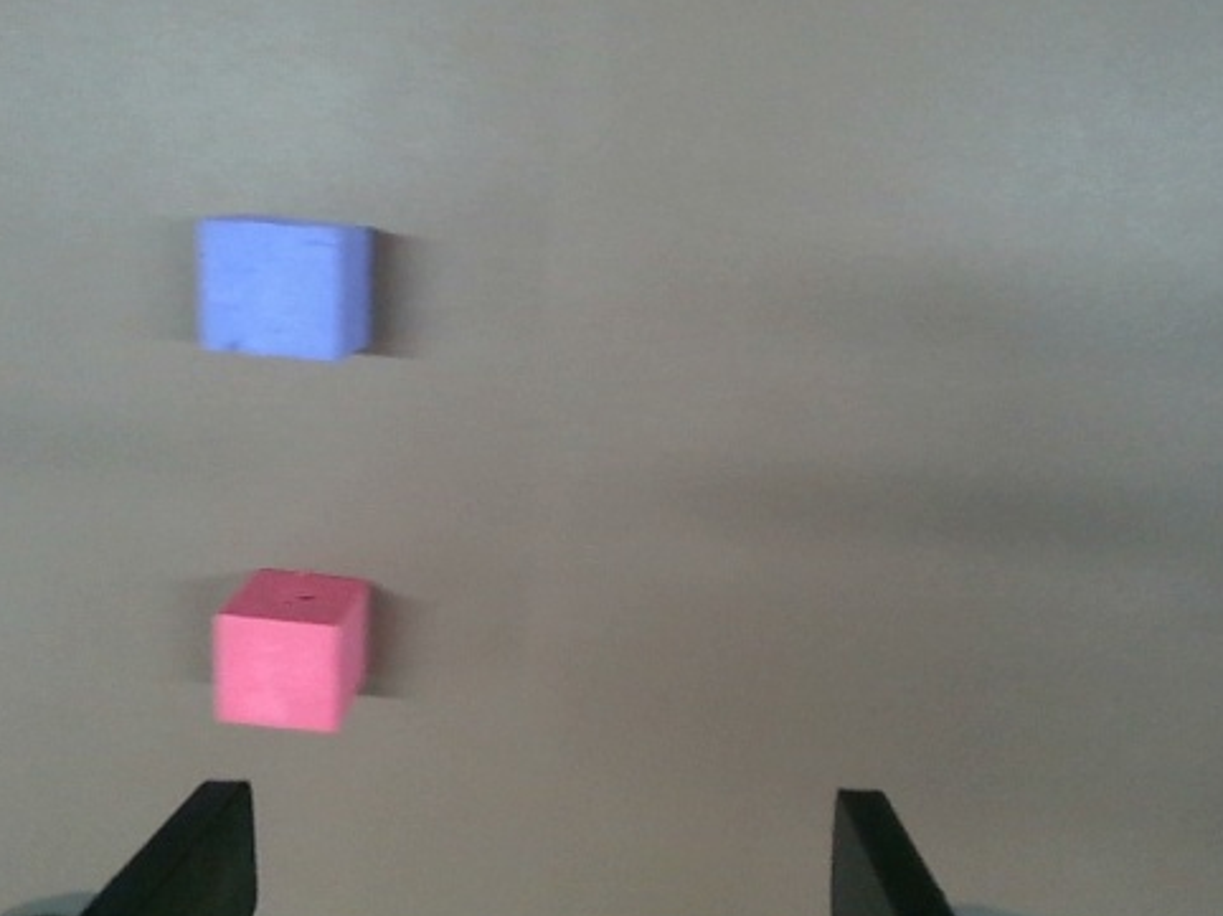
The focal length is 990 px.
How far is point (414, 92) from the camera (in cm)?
46.5
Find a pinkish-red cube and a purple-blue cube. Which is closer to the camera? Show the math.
Pinkish-red cube: pixel (290, 633), depth ≈ 47.9 cm
Purple-blue cube: pixel (285, 285), depth ≈ 43.2 cm
Compare the depths: 43.2 < 47.9
Closer to the camera: purple-blue cube
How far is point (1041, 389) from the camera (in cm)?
50.3
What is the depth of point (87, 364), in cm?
50.1
